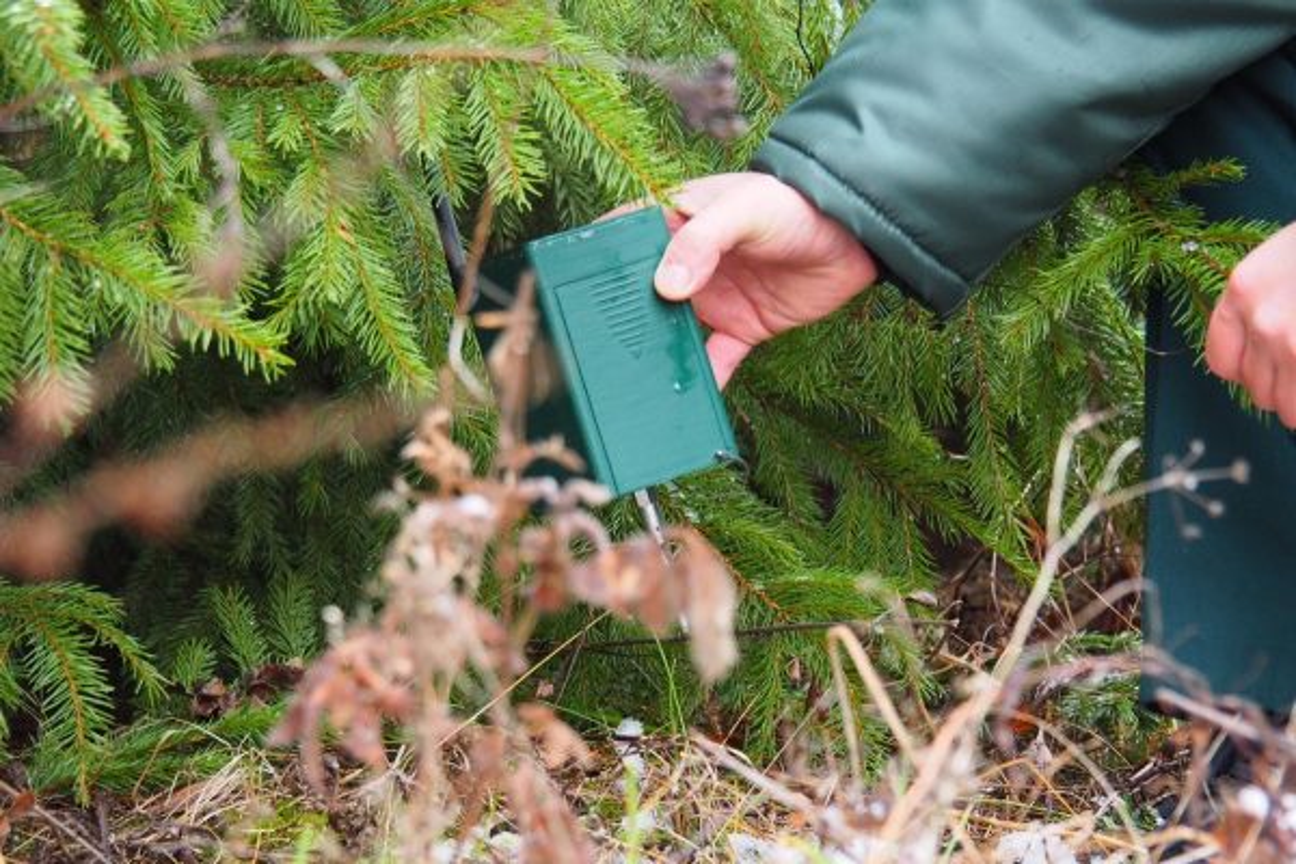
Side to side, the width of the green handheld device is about 8.4 centimeters.
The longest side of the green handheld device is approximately 12.0 centimeters.
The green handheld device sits 107.9 centimeters from the camera.
